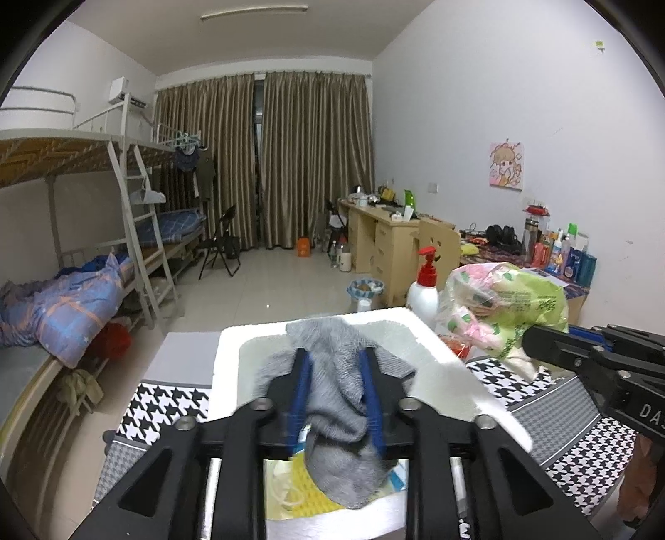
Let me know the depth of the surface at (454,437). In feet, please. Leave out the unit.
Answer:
0.2
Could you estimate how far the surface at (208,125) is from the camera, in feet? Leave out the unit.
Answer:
9.2
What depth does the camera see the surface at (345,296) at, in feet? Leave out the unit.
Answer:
7.6
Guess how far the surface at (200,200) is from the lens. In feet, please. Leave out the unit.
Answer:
9.7
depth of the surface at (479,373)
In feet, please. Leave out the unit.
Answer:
1.2
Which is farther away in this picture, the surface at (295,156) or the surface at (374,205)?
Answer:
surface at (295,156)
